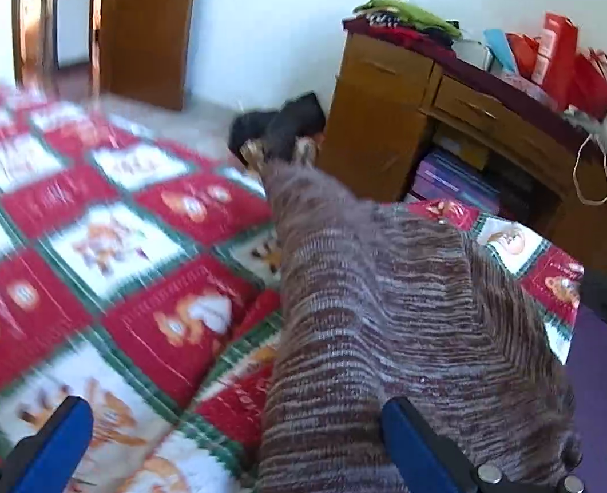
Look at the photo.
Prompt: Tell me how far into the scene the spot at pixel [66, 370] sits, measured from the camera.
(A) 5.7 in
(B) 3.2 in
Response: A

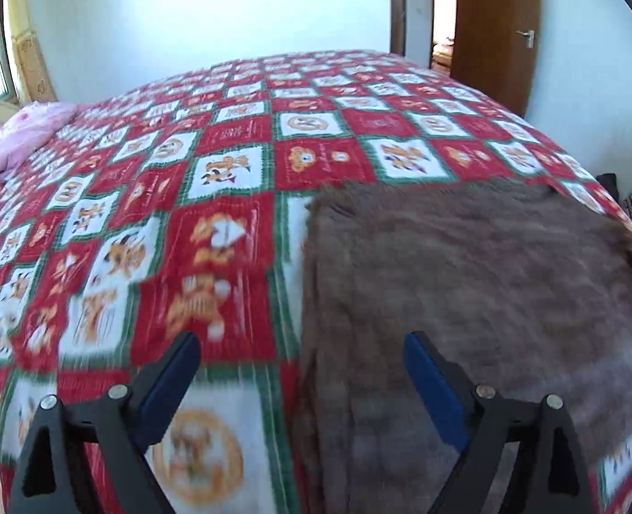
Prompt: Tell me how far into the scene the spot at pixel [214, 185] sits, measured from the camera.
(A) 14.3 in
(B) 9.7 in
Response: B

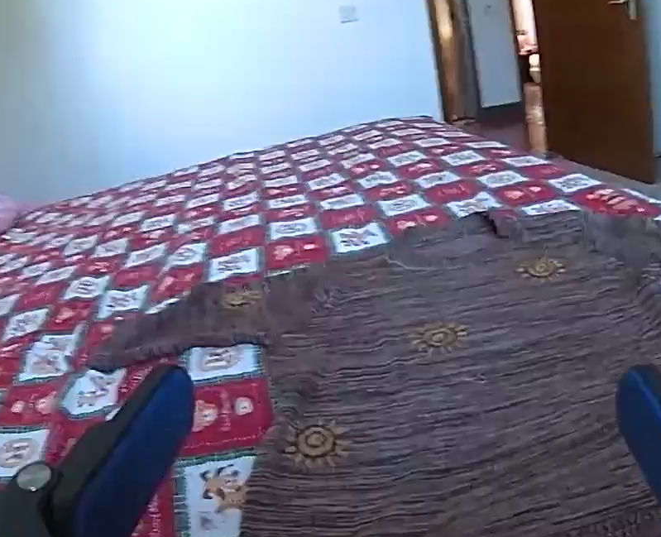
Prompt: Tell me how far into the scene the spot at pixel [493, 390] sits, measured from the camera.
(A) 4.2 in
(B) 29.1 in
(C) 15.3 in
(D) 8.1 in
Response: C

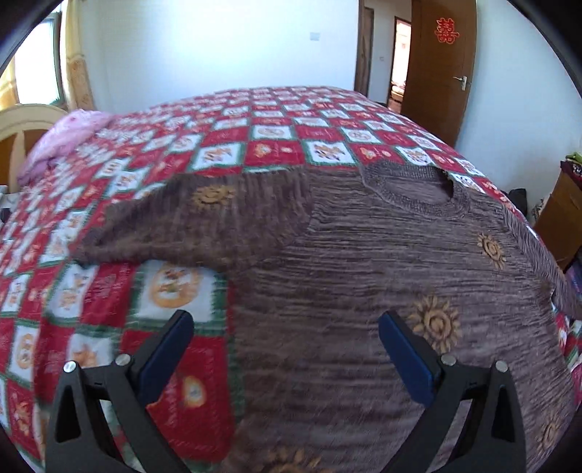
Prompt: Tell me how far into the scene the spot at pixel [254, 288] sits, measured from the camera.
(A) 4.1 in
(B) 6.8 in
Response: B

